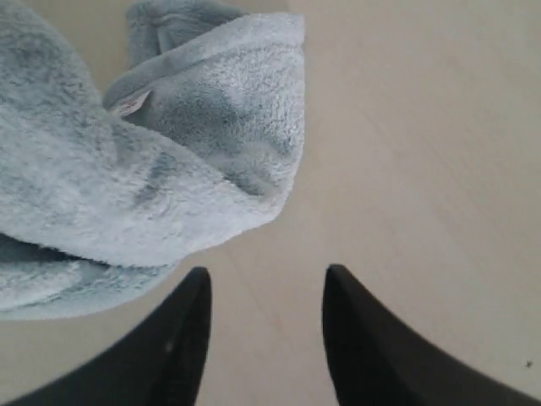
point (343, 190) z distance from camera (millimetres) = 240
point (504, 157) depth value (millimetres) = 221
point (229, 46) observed depth (millimetres) = 196
